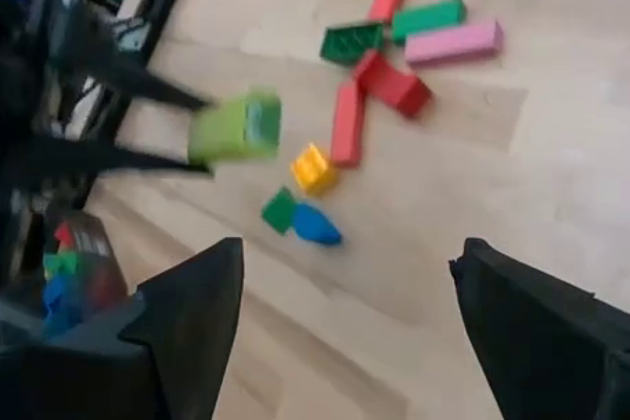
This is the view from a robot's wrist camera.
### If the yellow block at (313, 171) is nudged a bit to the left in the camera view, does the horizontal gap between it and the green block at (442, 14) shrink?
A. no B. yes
A

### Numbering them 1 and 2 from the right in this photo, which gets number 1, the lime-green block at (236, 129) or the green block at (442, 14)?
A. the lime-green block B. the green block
B

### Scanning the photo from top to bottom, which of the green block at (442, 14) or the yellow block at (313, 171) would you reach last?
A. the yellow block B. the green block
A

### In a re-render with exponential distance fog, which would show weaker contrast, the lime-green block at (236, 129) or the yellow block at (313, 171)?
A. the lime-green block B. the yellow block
B

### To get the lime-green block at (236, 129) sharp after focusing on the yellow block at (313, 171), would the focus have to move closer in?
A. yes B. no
A

